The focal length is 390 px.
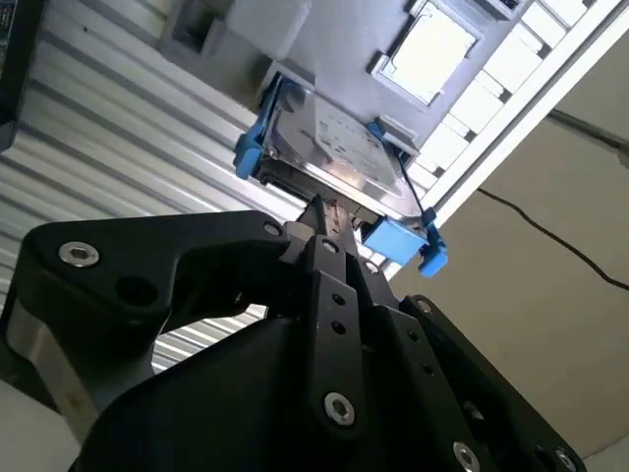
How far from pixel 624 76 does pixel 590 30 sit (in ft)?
3.534

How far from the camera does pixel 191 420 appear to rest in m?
0.060

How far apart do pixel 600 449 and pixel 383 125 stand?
9.422ft

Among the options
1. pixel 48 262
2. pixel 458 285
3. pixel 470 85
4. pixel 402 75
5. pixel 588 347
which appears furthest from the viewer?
pixel 588 347

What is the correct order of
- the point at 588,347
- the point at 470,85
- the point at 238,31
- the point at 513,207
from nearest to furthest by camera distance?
the point at 238,31 → the point at 470,85 → the point at 513,207 → the point at 588,347

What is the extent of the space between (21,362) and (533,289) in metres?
1.718

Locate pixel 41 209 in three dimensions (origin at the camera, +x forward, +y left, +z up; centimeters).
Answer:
(35.9, 25.3, 2.2)

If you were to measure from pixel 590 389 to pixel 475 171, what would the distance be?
2147 millimetres

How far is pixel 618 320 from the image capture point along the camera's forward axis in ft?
5.285

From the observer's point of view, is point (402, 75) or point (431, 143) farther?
point (431, 143)

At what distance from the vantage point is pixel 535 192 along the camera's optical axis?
1.273 meters

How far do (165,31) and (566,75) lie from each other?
11.74 inches

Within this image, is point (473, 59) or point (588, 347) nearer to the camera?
point (473, 59)

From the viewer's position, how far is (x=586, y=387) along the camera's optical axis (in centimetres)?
189.0

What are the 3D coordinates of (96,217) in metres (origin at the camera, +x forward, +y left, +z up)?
(0.365, 0.203, 0.015)

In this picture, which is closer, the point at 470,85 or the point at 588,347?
the point at 470,85

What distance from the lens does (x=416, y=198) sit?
0.228m

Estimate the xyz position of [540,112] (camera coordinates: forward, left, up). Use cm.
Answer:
(31.8, -18.7, 10.0)

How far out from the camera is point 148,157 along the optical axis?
33.4 cm

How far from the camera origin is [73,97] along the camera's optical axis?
306 millimetres

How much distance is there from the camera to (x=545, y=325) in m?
1.633

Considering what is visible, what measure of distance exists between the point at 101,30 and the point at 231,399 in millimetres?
311

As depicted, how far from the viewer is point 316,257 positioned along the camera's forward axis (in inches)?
4.40
